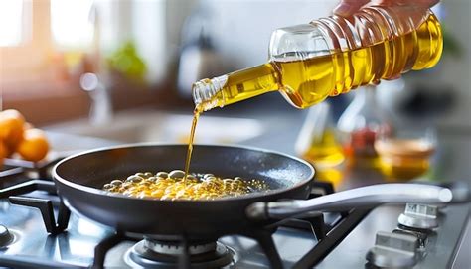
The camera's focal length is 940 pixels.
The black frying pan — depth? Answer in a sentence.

As far as I can tell, the black frying pan is 89 cm from the camera.

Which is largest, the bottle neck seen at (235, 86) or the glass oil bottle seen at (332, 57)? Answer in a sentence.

When sizing up the bottle neck seen at (235, 86) and the glass oil bottle seen at (332, 57), the larger one is the glass oil bottle.

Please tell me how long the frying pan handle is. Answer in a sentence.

A ruler laid along the frying pan handle would read about 19 cm.

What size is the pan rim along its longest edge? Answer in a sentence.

Along its longest axis, the pan rim measures 26 cm.

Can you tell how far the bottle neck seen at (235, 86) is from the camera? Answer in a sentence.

Measured from the camera, the bottle neck seen at (235, 86) is 104 cm away.

